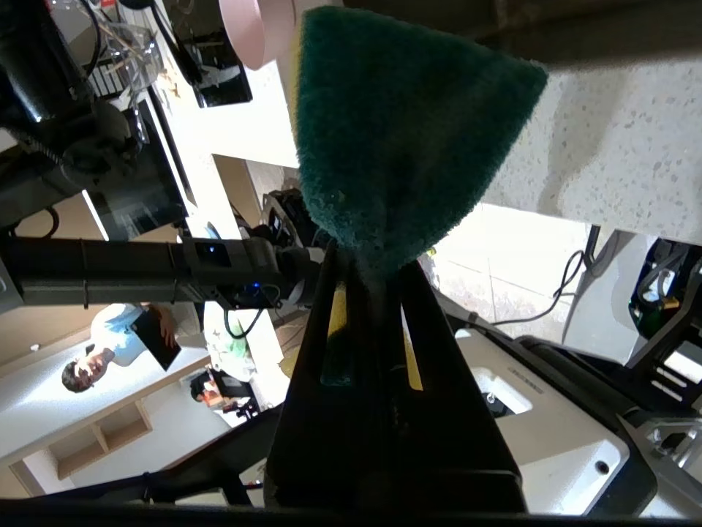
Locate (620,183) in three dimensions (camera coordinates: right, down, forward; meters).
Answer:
(0.163, -0.049, 0.294)

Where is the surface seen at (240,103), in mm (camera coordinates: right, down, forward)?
(-190, -272, 790)

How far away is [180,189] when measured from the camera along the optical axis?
143.7 centimetres

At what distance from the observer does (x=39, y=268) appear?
17.88 inches

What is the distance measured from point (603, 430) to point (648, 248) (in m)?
0.666

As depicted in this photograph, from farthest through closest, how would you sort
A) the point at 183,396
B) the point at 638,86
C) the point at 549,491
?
the point at 183,396 > the point at 549,491 > the point at 638,86

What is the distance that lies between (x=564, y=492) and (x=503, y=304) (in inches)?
51.43

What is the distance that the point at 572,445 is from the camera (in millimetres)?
402

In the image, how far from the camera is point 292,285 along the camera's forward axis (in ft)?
2.133

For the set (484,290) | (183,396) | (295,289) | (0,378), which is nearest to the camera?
(295,289)

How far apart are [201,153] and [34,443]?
2.753 metres

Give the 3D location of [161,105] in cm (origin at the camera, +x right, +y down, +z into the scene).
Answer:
(-53.2, -44.5, 128.7)

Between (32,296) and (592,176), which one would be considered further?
(32,296)

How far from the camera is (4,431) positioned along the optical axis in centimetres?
277.0

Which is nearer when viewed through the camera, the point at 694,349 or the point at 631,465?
the point at 631,465

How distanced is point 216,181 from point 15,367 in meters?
2.744

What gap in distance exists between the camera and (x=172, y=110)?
120.3 centimetres

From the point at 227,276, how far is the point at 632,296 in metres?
0.880

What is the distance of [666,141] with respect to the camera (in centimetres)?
26.4

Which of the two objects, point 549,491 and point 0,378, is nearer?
point 549,491

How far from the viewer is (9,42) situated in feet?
1.017

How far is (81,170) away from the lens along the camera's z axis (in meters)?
0.390

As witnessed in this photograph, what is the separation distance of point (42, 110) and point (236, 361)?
1.432 m
